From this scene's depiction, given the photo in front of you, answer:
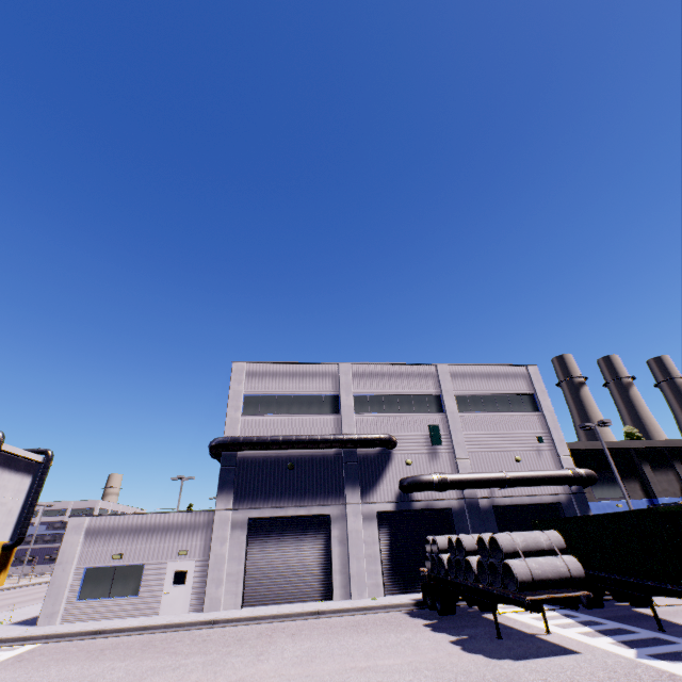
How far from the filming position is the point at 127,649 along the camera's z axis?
13258mm

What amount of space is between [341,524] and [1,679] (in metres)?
15.0

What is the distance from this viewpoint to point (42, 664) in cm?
1205

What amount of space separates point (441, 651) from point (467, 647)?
3.13 ft

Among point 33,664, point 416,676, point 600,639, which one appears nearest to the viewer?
point 416,676

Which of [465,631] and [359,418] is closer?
[465,631]

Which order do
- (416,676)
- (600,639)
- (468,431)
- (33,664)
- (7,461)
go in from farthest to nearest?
(7,461) → (468,431) → (33,664) → (600,639) → (416,676)

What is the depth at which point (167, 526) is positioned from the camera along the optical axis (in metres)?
20.1

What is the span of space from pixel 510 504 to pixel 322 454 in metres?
13.2

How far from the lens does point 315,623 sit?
15.5 m

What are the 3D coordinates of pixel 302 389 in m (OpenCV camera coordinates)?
(-2.90, 3.62, 25.44)

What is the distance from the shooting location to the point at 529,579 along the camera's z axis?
1052 centimetres

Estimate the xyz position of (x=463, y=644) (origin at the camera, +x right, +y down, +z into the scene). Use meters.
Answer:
(4.12, 10.24, 11.52)

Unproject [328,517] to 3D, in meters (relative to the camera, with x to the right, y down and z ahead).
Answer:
(-0.78, 11.21, 21.67)

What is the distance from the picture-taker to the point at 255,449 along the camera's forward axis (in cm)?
2200

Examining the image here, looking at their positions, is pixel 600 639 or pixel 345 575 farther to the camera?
pixel 345 575

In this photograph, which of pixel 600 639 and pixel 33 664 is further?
pixel 33 664

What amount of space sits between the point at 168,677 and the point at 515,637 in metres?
11.3

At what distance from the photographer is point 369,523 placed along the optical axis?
21469 millimetres

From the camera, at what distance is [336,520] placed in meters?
21.3

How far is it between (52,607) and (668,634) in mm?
26673

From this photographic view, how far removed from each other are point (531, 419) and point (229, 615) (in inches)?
935

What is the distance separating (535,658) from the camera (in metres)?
9.91
